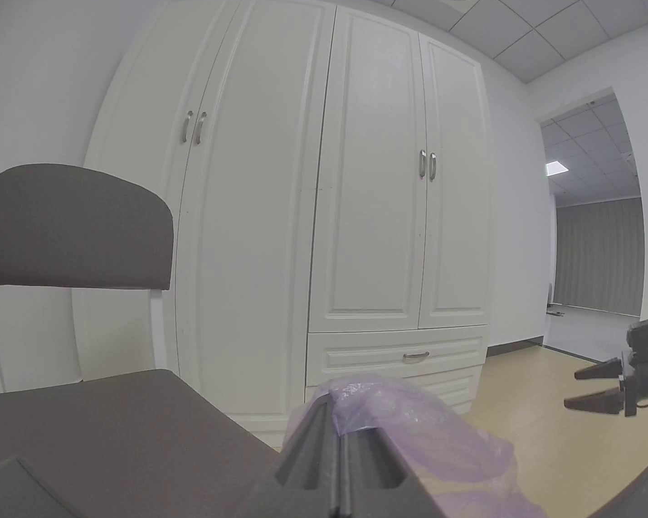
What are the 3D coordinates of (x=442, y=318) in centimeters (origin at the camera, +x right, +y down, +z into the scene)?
(44.7, 22.2, 80.5)

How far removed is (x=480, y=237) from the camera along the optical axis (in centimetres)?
85.1

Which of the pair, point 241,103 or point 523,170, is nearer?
point 241,103

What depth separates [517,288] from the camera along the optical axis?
5.344 feet

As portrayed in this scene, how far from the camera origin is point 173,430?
22.1 cm

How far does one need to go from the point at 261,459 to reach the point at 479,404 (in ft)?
4.014

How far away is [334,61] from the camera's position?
725 millimetres

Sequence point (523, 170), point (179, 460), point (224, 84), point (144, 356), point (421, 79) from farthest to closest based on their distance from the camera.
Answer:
1. point (523, 170)
2. point (421, 79)
3. point (224, 84)
4. point (144, 356)
5. point (179, 460)

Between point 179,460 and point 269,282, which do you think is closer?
point 179,460

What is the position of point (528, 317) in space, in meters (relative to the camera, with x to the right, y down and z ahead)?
(1.904, 0.509, 1.678)

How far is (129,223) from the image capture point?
364 mm

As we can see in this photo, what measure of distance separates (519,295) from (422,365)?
1589 mm

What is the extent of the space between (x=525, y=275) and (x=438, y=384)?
63.82 inches

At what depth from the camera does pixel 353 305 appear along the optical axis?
2.400 feet

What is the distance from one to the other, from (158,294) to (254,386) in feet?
1.398

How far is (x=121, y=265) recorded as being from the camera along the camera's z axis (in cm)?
34.8

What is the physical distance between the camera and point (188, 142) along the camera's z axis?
2.059 ft

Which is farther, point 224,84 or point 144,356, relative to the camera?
point 224,84

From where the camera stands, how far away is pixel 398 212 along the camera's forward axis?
2.522 feet

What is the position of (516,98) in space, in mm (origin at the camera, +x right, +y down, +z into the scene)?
(1964, -1744, 1720)

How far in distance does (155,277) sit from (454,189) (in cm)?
98.0

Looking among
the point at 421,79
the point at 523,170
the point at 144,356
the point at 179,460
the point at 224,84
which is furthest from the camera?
the point at 523,170

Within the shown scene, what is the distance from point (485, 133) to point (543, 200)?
1.686 m
